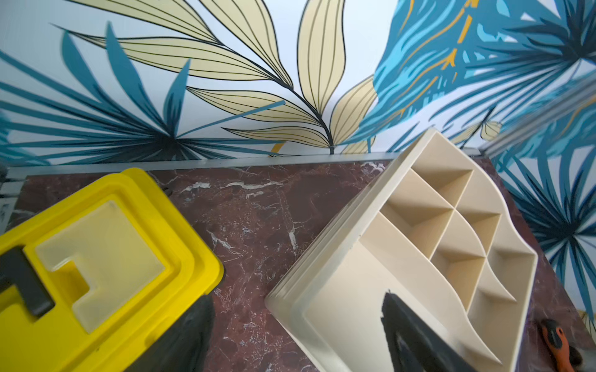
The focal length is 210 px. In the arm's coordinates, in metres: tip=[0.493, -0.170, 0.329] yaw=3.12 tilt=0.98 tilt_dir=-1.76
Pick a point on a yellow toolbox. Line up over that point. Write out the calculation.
Yellow toolbox: at (96, 257)
Where the gripper would land: (285, 303)
Error right in the picture ≈ -0.164 m
Error up in the picture ≈ 0.036 m
Picture right, in the arm's axes = (cos(yaw), sin(yaw)) = (cos(3.12), sin(3.12)) = (-1.000, 0.022)
Picture up, in the arm's axes = (-sin(yaw), cos(yaw)) = (-0.022, -1.000)
Move = error right × picture right + error up × picture up = -0.164 × (-1.000, 0.022) + 0.036 × (-0.022, -1.000) = (0.163, -0.040) m
New position = tip + move = (0.493, -0.170) + (0.163, -0.040) = (0.656, -0.210) m
Length of the move = √(0.163² + (-0.040)²) = 0.168 m
Lined up before the move (within 0.02 m)? 0.168 ≥ 0.02, so no
